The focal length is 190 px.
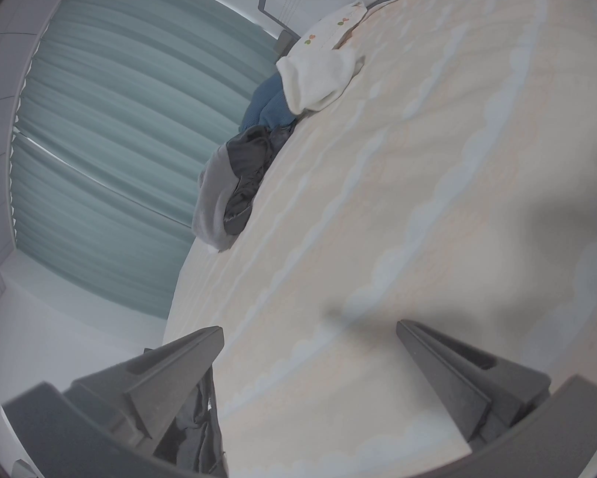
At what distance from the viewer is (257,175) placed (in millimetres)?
396

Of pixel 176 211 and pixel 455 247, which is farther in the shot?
pixel 176 211

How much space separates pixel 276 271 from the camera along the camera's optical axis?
197 mm

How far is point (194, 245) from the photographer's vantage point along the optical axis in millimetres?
1188

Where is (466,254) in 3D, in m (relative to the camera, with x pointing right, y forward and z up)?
(0.075, 0.068, -0.007)

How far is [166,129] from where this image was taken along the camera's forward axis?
1166 millimetres

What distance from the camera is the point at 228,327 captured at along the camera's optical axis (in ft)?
0.80

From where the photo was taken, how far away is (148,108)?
102.5 cm

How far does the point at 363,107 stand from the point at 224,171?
28.6 centimetres

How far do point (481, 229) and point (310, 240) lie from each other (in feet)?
0.41

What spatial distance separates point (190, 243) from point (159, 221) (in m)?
0.37

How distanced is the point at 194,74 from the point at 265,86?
132.7 cm

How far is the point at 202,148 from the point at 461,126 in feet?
5.42

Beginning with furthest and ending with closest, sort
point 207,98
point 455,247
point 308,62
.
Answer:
point 207,98 > point 308,62 > point 455,247

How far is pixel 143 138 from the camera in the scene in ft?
3.72

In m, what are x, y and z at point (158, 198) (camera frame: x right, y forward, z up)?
(-1.221, 1.434, 0.345)

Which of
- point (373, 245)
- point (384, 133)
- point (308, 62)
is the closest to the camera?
point (373, 245)

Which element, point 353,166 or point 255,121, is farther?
point 255,121

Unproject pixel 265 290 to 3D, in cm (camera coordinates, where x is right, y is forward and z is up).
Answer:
(-3.4, 19.9, -5.5)

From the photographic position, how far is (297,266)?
0.17 meters

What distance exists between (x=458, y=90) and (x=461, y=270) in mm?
130

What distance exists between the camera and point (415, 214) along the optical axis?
0.10 meters

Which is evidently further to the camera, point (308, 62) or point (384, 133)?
point (308, 62)
